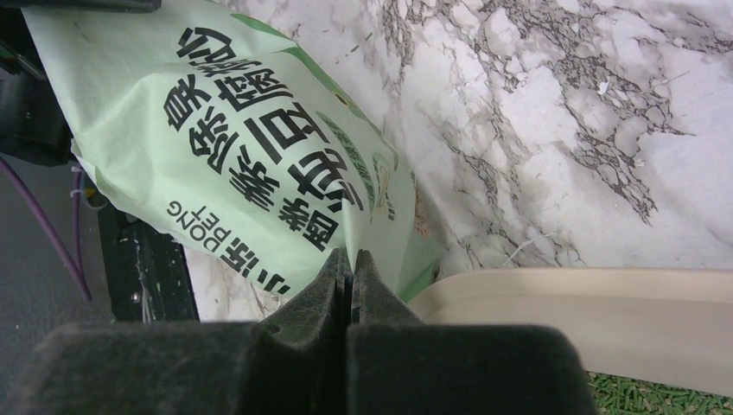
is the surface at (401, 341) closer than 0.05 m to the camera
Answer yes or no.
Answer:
yes
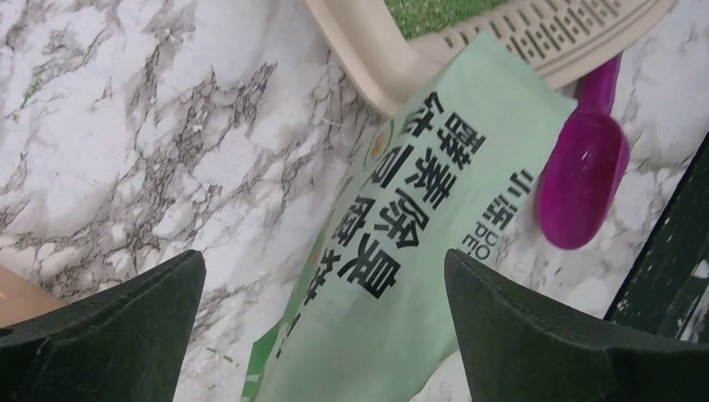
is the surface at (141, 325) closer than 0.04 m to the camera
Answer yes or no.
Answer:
no
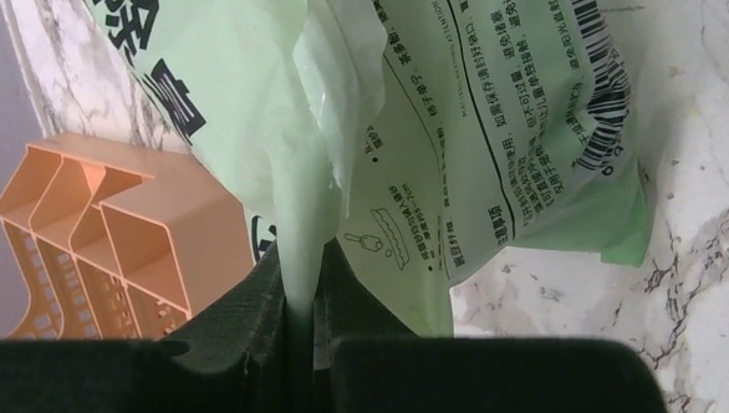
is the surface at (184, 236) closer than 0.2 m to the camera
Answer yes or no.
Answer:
no
